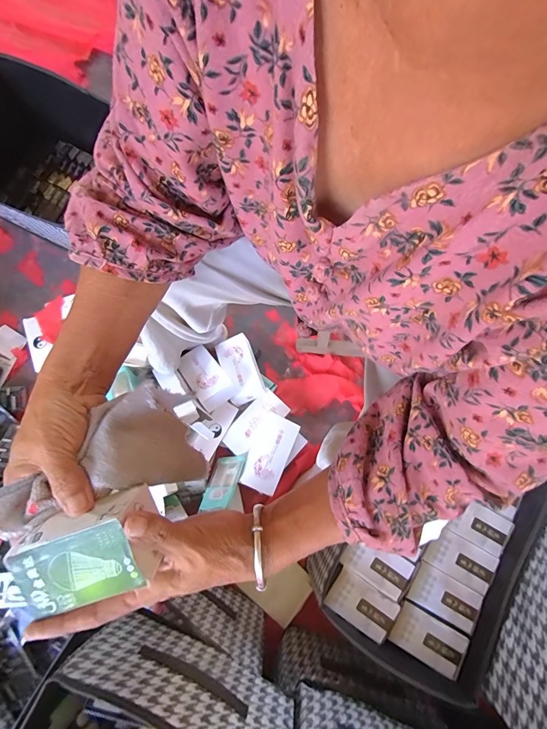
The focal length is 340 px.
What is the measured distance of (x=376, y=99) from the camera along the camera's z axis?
0.473 ft

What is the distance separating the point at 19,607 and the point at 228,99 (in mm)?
828

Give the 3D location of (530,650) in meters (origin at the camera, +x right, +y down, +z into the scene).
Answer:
(0.366, 0.408, 0.484)

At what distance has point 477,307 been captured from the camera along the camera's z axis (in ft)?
0.571

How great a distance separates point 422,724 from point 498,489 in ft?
1.934

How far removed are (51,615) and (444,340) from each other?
30.6 cm

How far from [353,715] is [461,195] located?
0.696 metres

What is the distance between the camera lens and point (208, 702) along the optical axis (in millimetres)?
406

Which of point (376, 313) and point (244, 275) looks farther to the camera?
point (244, 275)

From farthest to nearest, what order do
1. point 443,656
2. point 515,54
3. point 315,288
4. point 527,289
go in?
point 443,656 > point 315,288 > point 527,289 > point 515,54

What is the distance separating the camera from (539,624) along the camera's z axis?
1.607 ft

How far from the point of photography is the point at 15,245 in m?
0.857

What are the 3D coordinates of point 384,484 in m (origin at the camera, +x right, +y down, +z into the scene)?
(0.085, 0.092, 0.259)

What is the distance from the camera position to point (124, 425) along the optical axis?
27.0 cm

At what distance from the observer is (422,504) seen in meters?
0.256

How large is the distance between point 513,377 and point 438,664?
654 mm

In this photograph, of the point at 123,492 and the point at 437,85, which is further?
the point at 123,492

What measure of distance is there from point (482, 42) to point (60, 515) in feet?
1.072

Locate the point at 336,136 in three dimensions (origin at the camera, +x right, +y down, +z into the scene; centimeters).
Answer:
(3.2, -11.5, 17.1)

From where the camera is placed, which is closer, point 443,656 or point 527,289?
point 527,289

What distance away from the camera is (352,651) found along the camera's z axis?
651 millimetres

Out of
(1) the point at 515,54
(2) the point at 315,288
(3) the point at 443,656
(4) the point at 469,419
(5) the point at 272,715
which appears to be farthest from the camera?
(3) the point at 443,656

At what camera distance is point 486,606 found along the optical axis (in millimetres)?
577
